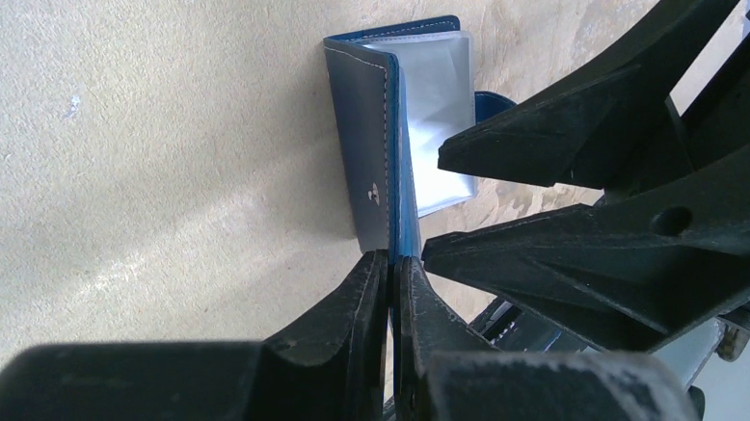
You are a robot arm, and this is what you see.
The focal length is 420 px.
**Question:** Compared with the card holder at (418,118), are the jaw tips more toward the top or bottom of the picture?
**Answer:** Bottom

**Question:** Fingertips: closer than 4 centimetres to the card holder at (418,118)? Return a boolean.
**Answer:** False

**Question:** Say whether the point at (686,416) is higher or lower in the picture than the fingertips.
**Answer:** Lower

